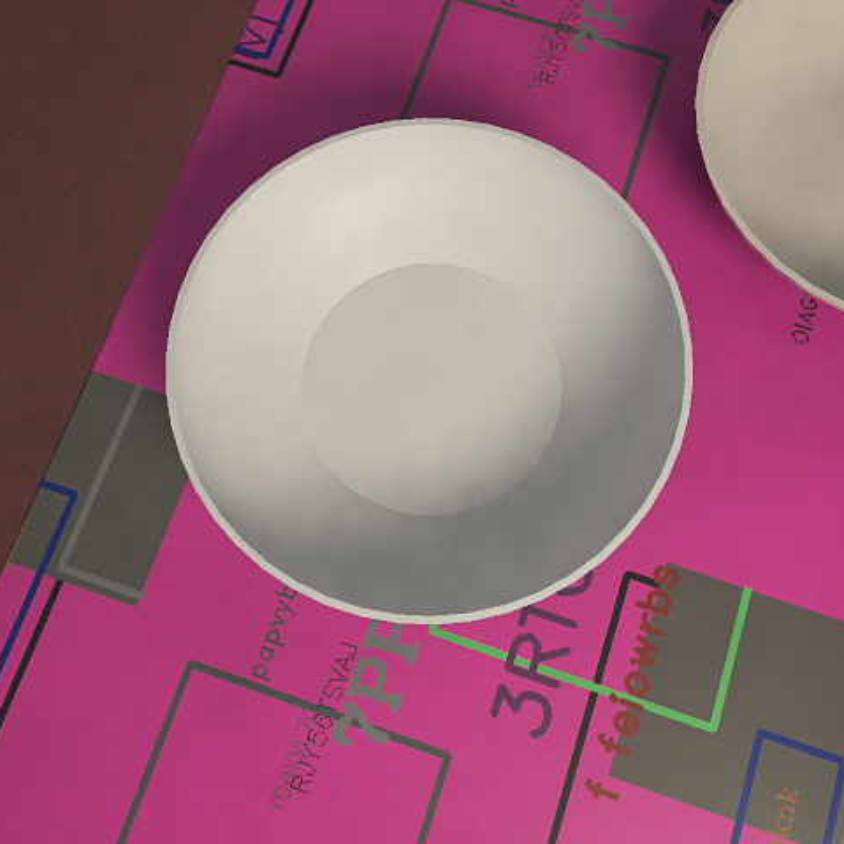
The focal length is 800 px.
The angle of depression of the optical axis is 77°.
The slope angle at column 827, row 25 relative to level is 34°.
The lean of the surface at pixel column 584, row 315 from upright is 57°.
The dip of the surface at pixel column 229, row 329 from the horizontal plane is 46°.
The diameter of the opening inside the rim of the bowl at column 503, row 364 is 18.6 cm.
